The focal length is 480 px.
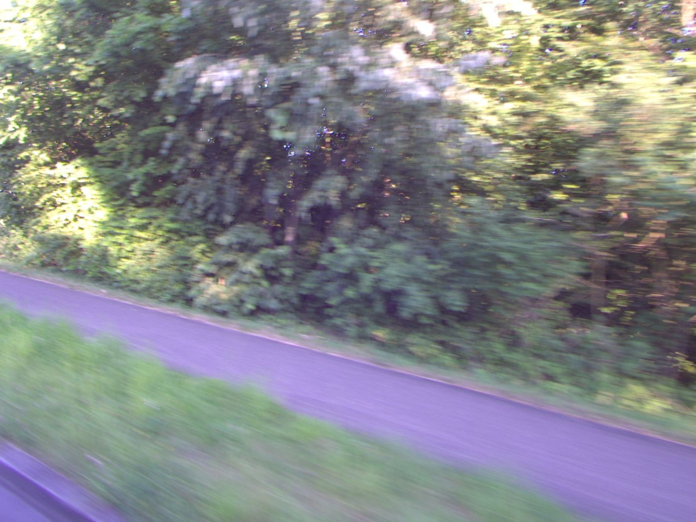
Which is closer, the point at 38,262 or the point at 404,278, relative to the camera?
the point at 404,278

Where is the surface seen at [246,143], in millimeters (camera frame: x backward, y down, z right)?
(-7978, -1918, -1731)

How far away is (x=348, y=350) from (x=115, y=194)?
6815 mm

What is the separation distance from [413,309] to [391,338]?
2.36 ft

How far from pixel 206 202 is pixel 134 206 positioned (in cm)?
224

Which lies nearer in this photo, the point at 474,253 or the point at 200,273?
the point at 474,253

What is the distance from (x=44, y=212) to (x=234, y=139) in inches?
324

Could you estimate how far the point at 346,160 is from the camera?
35.5 feet

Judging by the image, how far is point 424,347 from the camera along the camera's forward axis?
7182 millimetres

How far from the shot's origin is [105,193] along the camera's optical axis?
10667 mm

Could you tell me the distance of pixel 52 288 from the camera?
936 centimetres

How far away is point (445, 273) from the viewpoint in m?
7.26

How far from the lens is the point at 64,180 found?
12.9 m

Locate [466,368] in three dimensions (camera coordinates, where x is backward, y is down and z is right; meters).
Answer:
(-7.54, 1.61, 1.84)

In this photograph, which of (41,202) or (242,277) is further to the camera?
(41,202)

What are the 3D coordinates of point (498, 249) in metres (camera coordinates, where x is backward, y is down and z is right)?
(-6.52, -0.15, 1.99)

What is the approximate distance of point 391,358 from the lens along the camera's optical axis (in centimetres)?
707

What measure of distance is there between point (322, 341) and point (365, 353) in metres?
0.96

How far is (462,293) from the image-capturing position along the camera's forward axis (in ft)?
22.4

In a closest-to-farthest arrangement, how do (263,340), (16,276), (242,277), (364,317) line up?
(263,340) → (364,317) → (242,277) → (16,276)

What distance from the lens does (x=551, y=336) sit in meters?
7.13

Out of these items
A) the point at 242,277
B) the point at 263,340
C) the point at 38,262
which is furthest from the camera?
the point at 38,262

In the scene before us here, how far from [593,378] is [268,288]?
5592mm
